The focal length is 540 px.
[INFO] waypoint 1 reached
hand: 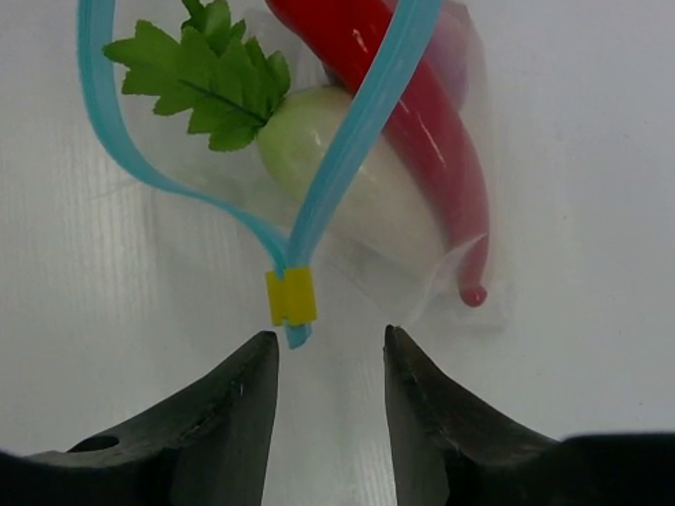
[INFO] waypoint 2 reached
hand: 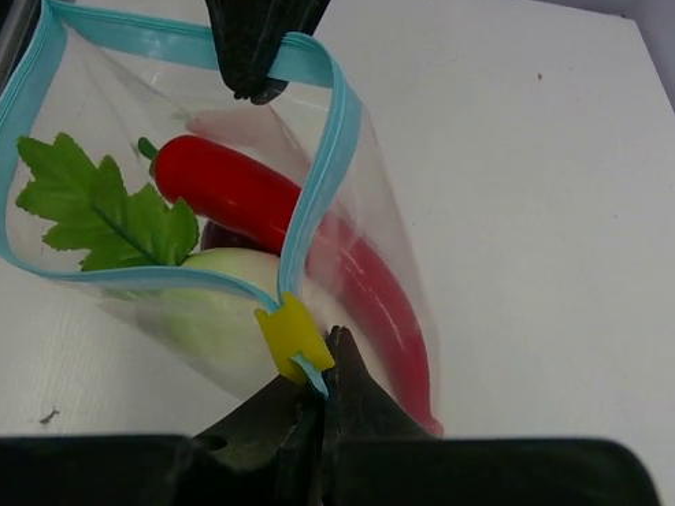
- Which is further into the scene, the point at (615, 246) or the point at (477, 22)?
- The point at (477, 22)
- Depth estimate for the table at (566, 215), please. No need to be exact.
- 532 millimeters
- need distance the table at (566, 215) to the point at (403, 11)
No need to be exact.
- 314 millimeters
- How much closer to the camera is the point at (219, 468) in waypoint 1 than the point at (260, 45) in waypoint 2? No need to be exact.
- 70 millimeters
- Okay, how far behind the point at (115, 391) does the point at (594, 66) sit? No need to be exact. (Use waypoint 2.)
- 304 millimeters
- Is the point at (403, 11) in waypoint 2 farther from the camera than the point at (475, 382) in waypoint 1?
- Yes
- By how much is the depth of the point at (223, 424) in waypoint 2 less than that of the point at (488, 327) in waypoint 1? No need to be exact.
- 194 millimeters
